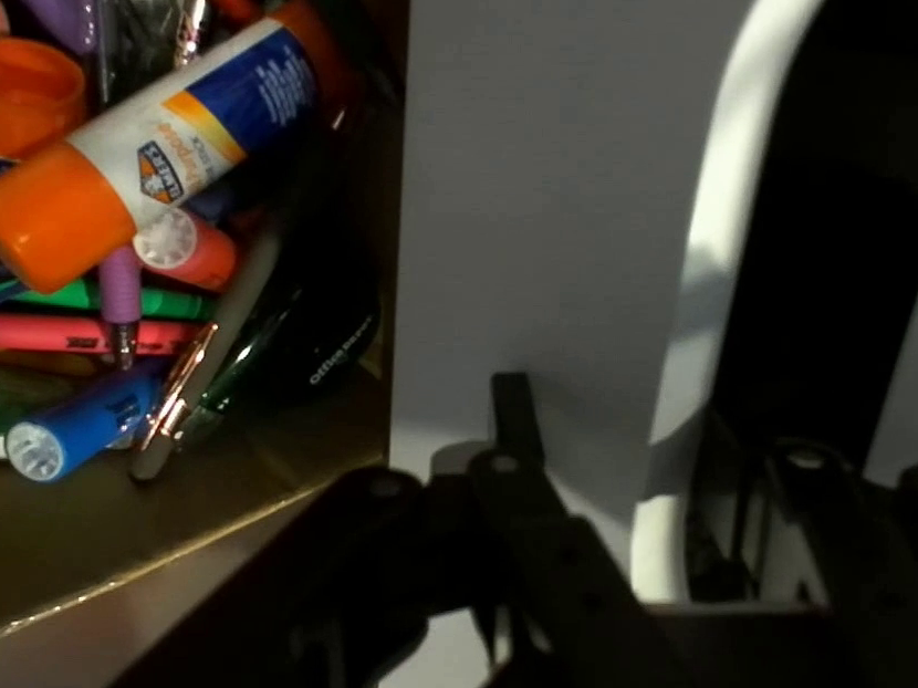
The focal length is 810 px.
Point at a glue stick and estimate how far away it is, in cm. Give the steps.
Position in the image: (62, 209)
Endpoints: (130, 96), (191, 194)
Span in the image = √((191 - 130)² + (194 - 96)²) = 115 px
Real span ≈ 2.6 cm
Depth = focal length · real span / span in the image = 810 · 2.6 / 115 = 18.3 cm
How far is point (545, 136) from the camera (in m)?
0.15
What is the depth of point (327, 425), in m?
0.27
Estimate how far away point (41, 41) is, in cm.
20.8
